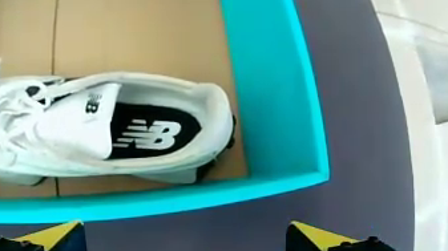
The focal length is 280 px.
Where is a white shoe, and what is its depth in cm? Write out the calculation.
Location: (89, 128)
Edge pixels: (86, 176), (89, 76)
Apparent span = √((89 - 86)² + (176 - 76)²) = 100 px
Physical span ≈ 7.2 cm
Depth = focal length · physical span / apparent span = 280 · 7.2 / 100 = 20.2 cm
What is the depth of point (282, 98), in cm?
22.2
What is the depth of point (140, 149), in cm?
24.8
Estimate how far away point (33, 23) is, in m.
0.29
